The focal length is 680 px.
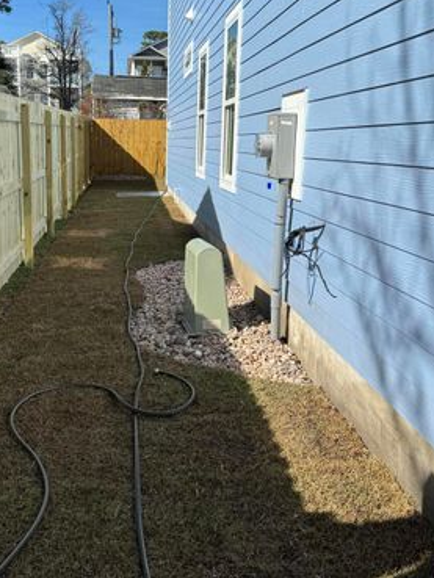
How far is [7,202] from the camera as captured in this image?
21.1 feet

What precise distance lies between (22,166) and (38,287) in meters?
1.69

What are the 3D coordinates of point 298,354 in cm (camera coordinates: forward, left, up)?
(455, -53, -43)

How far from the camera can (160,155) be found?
22.2 meters

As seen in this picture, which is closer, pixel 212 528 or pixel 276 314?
pixel 212 528

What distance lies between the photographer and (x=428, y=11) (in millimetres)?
2657

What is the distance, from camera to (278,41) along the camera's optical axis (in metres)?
5.08

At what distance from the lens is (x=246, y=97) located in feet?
20.6

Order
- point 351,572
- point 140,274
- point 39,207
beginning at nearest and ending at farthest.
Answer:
point 351,572
point 140,274
point 39,207

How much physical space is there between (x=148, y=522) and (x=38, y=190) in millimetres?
6855

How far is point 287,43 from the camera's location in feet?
15.7

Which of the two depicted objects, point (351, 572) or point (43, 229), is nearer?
point (351, 572)

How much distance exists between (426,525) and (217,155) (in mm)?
6251

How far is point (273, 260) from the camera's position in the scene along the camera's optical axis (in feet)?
15.8

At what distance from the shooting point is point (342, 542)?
8.42ft

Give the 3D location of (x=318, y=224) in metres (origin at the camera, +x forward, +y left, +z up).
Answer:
(4.12, -0.60, 0.38)

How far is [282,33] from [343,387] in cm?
267

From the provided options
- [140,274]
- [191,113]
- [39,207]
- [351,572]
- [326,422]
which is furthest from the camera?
[191,113]

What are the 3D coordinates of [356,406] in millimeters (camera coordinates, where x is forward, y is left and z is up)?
(3493, -695, -588)

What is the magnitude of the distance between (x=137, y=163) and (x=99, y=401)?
63.6ft

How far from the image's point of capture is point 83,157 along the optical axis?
1745 centimetres

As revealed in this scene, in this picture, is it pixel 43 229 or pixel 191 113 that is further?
pixel 191 113

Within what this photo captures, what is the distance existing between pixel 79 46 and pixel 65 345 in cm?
3868
